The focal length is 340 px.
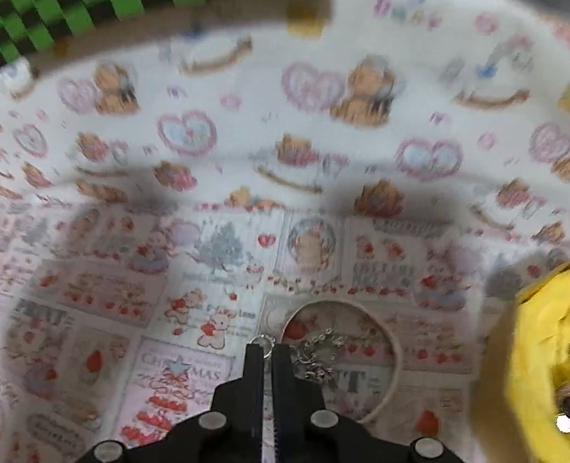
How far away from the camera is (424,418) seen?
0.128 metres

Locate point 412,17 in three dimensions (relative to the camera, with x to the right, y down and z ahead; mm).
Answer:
(53, -89, 111)

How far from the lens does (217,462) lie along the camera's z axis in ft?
0.202

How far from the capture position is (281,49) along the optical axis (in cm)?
13.4

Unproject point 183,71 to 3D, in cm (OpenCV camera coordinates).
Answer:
(-4.8, -8.0, 14.8)

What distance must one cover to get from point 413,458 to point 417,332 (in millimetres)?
104

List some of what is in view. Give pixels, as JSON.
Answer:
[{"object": "silver chain", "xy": [315, 352]}]

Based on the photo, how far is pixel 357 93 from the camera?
146 mm

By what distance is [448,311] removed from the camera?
16.4 centimetres

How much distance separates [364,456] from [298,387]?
0.107ft

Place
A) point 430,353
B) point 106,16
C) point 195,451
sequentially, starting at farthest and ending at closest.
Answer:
point 430,353, point 106,16, point 195,451

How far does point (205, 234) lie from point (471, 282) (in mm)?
165

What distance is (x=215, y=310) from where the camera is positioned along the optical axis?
174 mm

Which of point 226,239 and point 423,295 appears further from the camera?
point 226,239

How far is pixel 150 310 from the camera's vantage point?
6.92 inches

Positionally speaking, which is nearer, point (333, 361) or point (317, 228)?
point (333, 361)

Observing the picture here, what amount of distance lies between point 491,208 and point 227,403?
0.608 ft

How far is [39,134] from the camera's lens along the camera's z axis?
0.185 m
